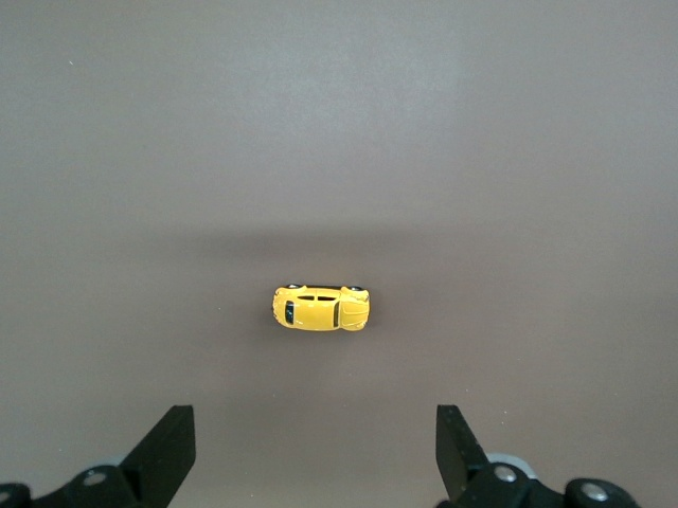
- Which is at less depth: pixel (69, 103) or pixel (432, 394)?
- Pixel (69, 103).
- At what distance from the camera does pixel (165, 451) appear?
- 12.7 centimeters.
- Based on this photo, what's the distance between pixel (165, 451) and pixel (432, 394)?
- 42.2 centimeters.
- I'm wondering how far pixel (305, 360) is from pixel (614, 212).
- 38.7 centimeters.
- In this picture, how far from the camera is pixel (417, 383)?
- 49.6 centimeters.
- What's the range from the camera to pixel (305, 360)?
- 48.2 centimeters.
